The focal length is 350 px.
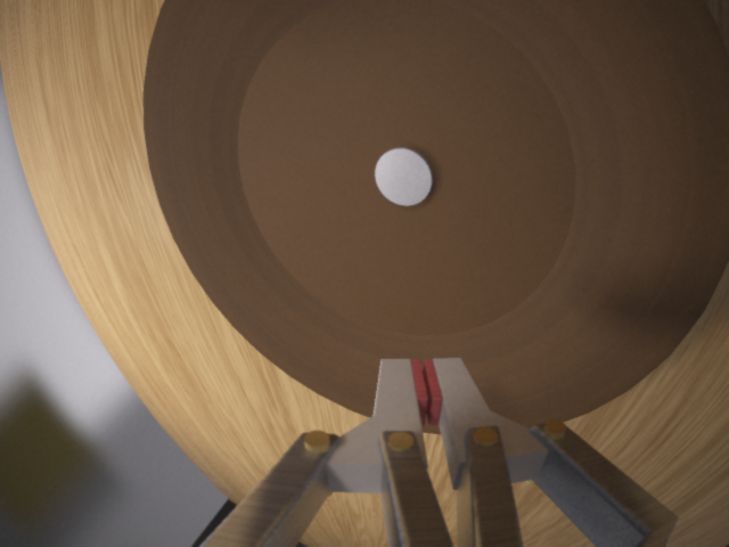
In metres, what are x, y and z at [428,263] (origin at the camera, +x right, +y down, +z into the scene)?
(0.023, -0.004, 0.124)

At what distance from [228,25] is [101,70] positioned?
14.1cm

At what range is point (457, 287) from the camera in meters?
0.124

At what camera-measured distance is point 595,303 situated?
0.095m

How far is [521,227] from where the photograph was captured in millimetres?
101

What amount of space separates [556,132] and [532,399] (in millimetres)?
98

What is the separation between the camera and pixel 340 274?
0.482ft

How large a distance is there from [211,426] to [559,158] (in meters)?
0.504

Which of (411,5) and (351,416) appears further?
(351,416)

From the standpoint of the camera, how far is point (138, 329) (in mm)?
354

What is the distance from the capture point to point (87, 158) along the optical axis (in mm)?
215

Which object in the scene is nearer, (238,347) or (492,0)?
(492,0)

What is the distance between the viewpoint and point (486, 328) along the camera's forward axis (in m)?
0.127

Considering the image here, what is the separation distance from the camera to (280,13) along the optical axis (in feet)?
0.302

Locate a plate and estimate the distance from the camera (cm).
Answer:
(514, 215), 10.1 cm

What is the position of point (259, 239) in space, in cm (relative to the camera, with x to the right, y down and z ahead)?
(-4.9, -1.6, 15.7)

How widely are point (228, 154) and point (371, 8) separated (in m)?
0.086

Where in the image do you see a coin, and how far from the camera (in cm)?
[403,176], 10.8 cm
